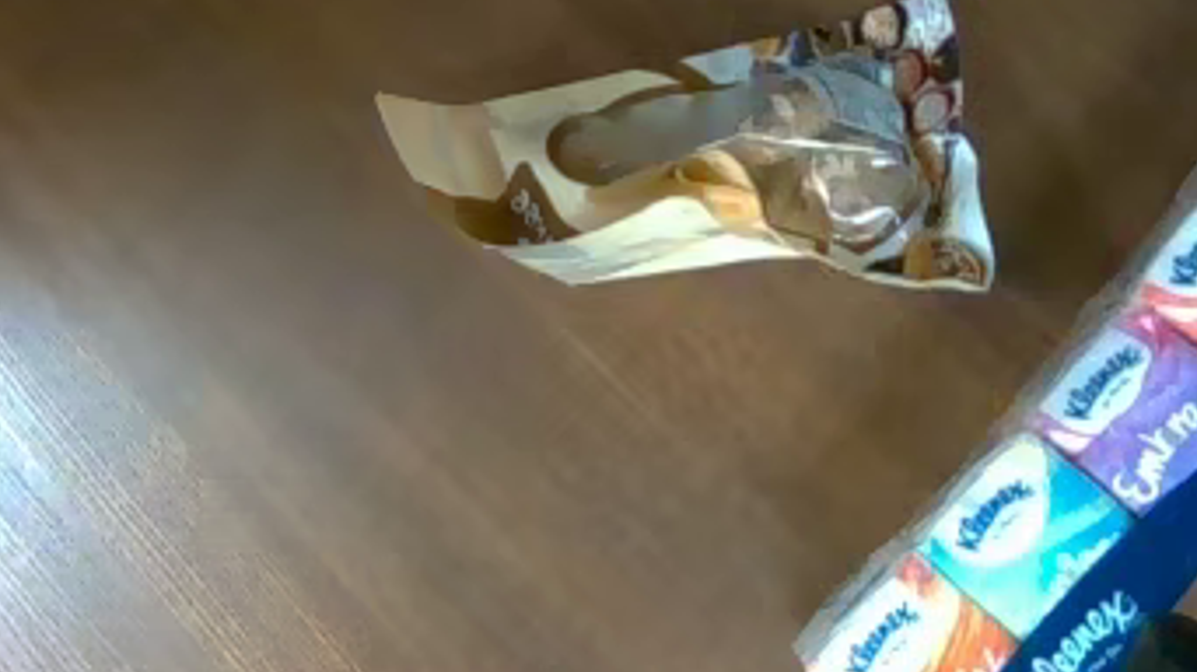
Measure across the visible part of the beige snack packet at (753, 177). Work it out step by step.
Real size ≈ 17.4 cm
Opposite edges: (472, 234), (963, 136)
Apparent size = √((963 - 472)² + (234 - 136)²) = 501 px
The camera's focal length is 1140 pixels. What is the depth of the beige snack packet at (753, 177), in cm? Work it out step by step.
Depth = focal length · real size / apparent size = 1140 · 17.4 / 501 = 39.6 cm
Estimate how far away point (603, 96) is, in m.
0.443
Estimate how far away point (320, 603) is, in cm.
44.3
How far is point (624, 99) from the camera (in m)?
0.442
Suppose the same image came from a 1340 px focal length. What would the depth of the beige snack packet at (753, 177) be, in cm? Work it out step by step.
Depth = focal length · real size / apparent size = 1340 · 17.4 / 501 = 46.5 cm
